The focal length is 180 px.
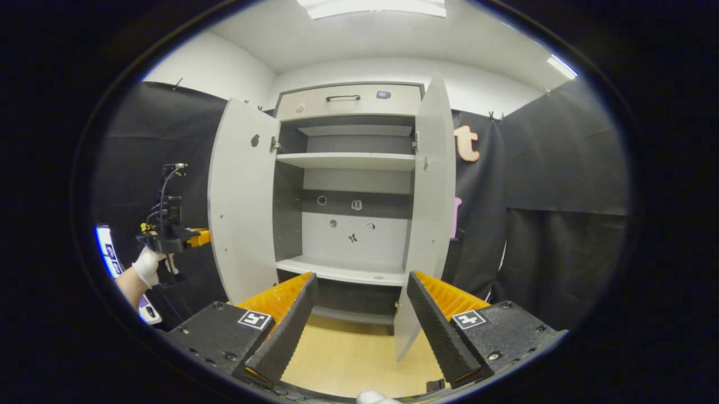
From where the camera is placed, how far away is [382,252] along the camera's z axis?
274 mm

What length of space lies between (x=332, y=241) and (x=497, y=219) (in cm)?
33.6

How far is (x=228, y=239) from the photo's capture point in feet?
0.431

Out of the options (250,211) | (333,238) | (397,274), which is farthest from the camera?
(333,238)

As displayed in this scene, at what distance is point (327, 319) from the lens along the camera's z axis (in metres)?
0.233

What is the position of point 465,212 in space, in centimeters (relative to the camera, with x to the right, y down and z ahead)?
(21.2, 1.4, 31.8)

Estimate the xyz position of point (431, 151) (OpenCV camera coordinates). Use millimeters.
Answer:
(48, -42, 110)

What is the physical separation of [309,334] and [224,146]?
287 mm

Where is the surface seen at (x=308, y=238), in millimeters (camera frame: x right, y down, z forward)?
(-87, 60, 286)

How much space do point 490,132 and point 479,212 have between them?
0.719 ft

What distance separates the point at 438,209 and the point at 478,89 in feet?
1.752

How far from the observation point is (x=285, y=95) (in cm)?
17.0

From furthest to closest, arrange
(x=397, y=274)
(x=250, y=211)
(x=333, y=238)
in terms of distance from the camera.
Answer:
1. (x=333, y=238)
2. (x=397, y=274)
3. (x=250, y=211)

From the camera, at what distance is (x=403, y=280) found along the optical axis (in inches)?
7.46

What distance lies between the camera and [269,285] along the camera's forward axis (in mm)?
189

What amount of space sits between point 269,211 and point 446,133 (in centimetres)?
20.1

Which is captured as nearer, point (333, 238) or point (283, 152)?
point (283, 152)

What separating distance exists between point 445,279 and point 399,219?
202 mm

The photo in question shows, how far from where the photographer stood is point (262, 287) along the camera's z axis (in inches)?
6.82

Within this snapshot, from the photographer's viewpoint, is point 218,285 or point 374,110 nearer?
point 374,110

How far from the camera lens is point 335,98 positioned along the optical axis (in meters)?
0.167

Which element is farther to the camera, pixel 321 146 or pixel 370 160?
pixel 321 146

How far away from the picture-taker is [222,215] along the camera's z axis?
0.410 ft
